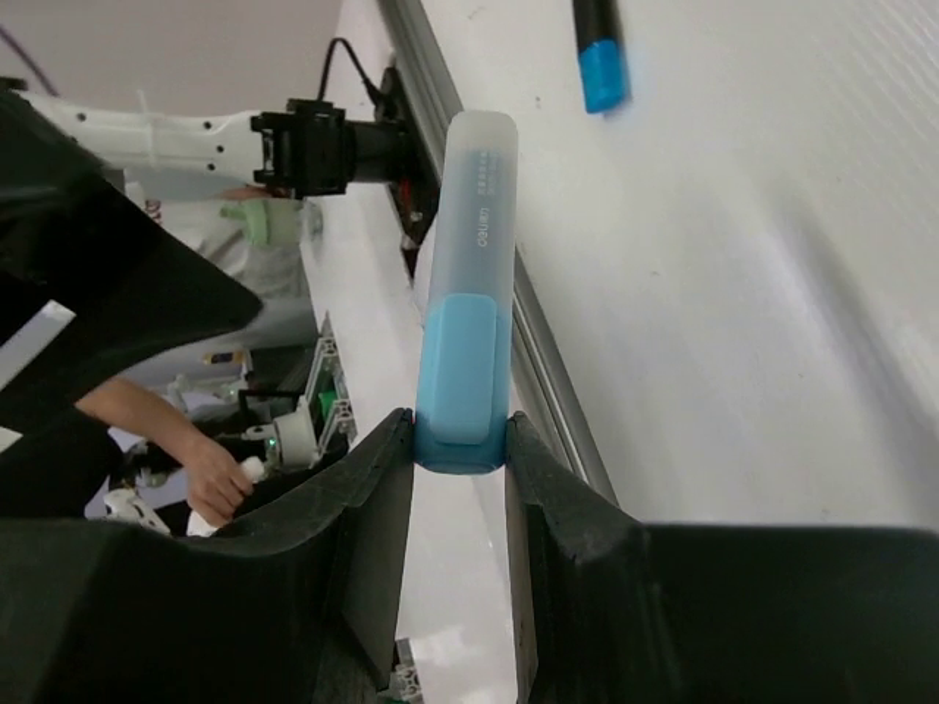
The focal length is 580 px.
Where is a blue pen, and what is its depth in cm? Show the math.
Pixel: (467, 333)
Edges: (430, 289), (511, 296)
Size in the image = √((511 − 430)² + (296 − 289)²) = 81 px
Real size ≈ 2.2 cm
Depth = focal length × real size ÷ size in the image = 580 × 2.2 ÷ 81 = 15.8 cm
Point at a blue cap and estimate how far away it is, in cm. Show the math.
Pixel: (605, 77)
Edges: (599, 42), (609, 108)
Size in the image = √((609 − 599)² + (108 − 42)²) = 67 px
Real size ≈ 3.7 cm
Depth = focal length × real size ÷ size in the image = 580 × 3.7 ÷ 67 = 32.0 cm
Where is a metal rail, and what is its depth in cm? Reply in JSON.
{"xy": [543, 382], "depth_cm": 44.1}
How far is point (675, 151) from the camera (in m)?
0.30
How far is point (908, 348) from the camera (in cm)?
21.5
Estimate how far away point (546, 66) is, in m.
0.39
